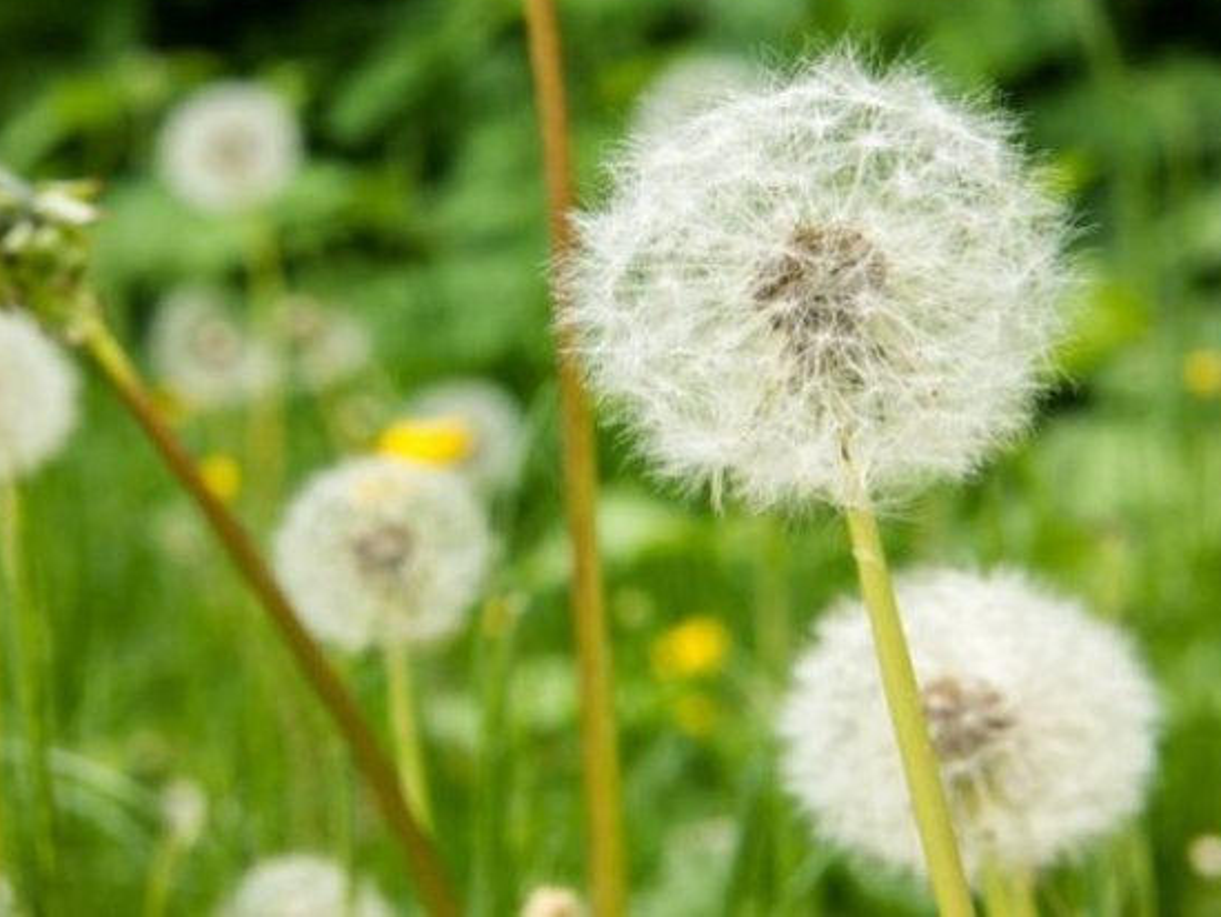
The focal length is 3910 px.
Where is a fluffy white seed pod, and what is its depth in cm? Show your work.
Pixel: (820, 289)
Edges: (576, 329), (1060, 245)
Size in pixels = √((1060 − 576)² + (329 − 245)²) = 491 px
Real size ≈ 4.9 cm
Depth = focal length × real size ÷ size in pixels = 3910 × 4.9 ÷ 491 = 39.0 cm
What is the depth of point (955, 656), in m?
0.459
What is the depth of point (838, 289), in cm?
38.7
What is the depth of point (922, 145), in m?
0.401
